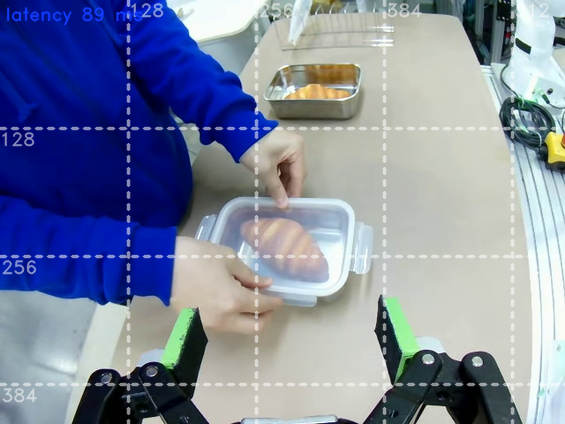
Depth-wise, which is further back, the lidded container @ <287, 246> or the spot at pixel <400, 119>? Probably the spot at pixel <400, 119>.
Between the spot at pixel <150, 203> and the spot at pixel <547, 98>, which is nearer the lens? The spot at pixel <150, 203>, it seems.
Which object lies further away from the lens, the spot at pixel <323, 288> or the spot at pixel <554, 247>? The spot at pixel <554, 247> is more distant.
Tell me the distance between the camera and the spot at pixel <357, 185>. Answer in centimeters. 49.4 cm, roughly.
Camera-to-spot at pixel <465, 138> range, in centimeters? Close to 49.2 cm.
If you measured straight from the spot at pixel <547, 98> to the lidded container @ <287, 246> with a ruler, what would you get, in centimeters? 81.0 cm or so.
